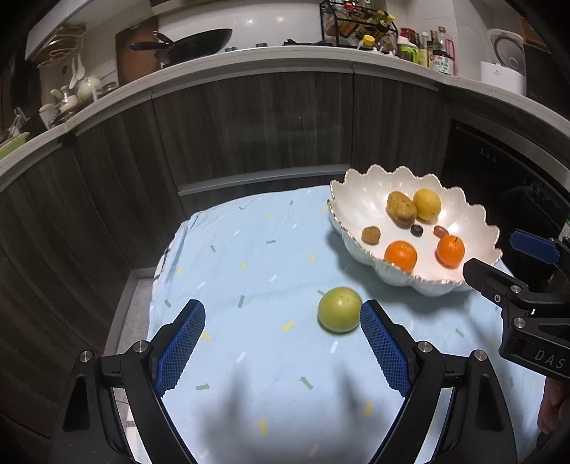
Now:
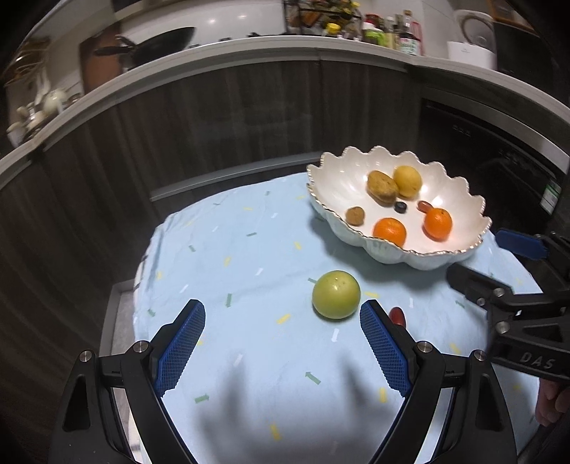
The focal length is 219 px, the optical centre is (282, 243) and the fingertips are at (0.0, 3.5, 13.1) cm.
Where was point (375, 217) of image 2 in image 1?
[390, 238]
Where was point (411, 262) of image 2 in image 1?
[416, 287]
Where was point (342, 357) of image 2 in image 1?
[338, 367]
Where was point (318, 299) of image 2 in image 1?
[323, 312]
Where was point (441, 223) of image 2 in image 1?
[454, 250]
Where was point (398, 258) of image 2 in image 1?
[404, 282]
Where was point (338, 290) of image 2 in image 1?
[342, 305]
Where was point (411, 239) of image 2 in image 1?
[421, 264]
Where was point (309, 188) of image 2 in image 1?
[329, 204]
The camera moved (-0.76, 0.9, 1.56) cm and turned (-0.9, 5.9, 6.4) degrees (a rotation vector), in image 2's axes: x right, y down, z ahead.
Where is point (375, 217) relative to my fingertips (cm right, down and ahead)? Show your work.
Same point in image 1: (390, 238)
Lens distortion: too large to triangulate
Estimated depth: about 31.0 cm
Right of the camera: about 14.2 cm
Down from the camera: about -3.9 cm
From the fingertips = (right, down, depth) - fingertips = (14.2, -3.9, 31.0) - (0.0, 3.5, 13.1) = (14.2, -7.4, 17.9) cm
Between the fingers? no
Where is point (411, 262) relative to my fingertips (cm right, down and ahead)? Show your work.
Same point in image 1: (416, 287)
Lens distortion: too large to triangulate
Estimated depth: about 20.2 cm
Right of the camera: about 13.6 cm
Down from the camera: about 2.1 cm
From the fingertips = (right, down, depth) - fingertips = (13.6, 2.1, 20.2) - (0.0, 3.5, 13.1) = (13.6, -1.4, 7.1) cm
Between the fingers? no
